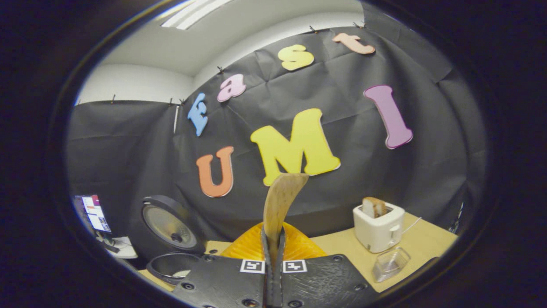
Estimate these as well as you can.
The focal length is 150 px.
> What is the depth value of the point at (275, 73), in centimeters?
~70.6 centimeters
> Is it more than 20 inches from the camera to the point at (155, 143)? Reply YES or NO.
YES
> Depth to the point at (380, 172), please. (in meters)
~0.462 meters
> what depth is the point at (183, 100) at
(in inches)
~45.2 inches
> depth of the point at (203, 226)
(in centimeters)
~83.9 centimeters
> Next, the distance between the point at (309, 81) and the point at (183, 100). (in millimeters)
~1202 millimeters
